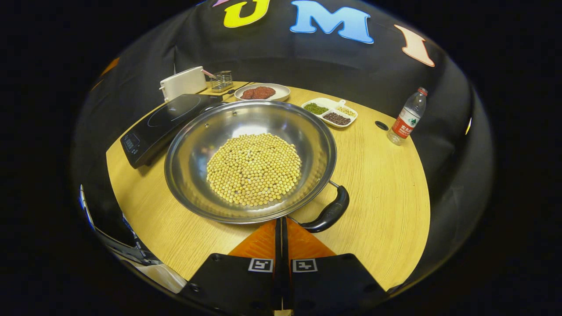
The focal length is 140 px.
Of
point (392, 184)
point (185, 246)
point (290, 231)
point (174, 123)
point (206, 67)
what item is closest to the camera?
point (290, 231)

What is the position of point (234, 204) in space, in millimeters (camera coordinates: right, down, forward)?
(-70, 71, 190)

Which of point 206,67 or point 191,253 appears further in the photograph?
point 206,67

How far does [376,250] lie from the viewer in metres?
0.14

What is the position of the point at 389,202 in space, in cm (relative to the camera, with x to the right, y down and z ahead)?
(20.7, 8.9, 20.4)

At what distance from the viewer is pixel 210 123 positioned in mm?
248

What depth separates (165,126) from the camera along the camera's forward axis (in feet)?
0.88

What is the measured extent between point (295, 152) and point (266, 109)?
11.7 centimetres

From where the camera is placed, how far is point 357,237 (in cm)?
16.5

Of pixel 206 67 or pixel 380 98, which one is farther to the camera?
pixel 206 67

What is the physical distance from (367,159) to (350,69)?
1.463 feet

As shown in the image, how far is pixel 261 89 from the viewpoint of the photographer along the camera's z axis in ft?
1.53

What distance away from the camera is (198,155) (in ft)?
0.75

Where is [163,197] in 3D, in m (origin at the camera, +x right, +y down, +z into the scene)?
(-0.228, 0.079, 0.193)

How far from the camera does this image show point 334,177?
0.807 ft

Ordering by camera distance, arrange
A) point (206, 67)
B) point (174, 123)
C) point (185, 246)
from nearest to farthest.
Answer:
point (185, 246) → point (174, 123) → point (206, 67)

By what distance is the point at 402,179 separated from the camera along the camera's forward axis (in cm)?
24.0

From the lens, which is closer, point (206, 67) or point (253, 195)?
point (253, 195)

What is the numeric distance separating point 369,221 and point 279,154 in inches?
8.22

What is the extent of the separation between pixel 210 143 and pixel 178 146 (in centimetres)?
7.0

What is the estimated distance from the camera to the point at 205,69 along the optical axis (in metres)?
0.59

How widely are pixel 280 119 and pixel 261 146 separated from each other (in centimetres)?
7.2

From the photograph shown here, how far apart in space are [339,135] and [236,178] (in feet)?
0.90
